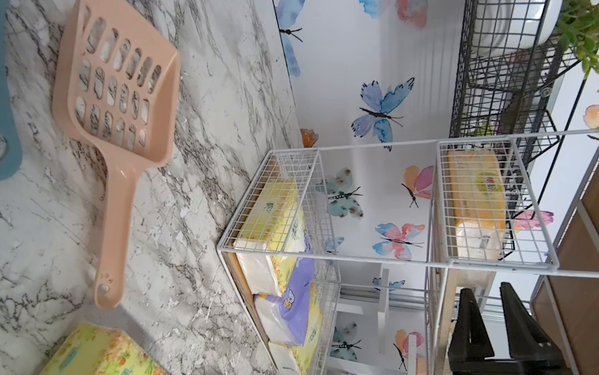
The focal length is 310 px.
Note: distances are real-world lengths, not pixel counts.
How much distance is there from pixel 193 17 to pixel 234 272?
0.258 metres

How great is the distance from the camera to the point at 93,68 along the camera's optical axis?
8.10 inches

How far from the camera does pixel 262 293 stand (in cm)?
39.1

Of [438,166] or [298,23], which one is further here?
[298,23]

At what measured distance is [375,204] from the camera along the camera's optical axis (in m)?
0.769

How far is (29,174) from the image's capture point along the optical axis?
17.1cm

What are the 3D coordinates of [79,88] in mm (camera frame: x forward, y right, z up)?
(198, -142, 59)

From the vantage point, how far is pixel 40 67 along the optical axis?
181 mm

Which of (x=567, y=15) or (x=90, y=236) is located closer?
(x=90, y=236)

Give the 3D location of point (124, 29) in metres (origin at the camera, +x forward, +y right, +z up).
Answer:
(0.222, -0.123, 0.102)

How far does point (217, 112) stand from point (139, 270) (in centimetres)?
18.9

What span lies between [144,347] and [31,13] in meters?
0.232

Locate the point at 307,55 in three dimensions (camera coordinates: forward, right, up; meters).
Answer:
(0.593, 0.011, 0.215)

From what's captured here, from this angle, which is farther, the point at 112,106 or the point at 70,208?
the point at 112,106

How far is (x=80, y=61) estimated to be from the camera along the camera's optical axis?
19.4 centimetres

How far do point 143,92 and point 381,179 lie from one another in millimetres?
569

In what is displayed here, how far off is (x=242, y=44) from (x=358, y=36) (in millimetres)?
225

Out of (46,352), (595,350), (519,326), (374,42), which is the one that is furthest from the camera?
(374,42)

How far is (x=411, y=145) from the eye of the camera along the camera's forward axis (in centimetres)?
66.2

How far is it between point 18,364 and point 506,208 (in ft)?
1.328

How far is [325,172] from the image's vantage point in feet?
2.431

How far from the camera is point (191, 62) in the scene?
0.318 m

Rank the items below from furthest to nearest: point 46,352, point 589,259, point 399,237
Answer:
point 399,237 → point 589,259 → point 46,352
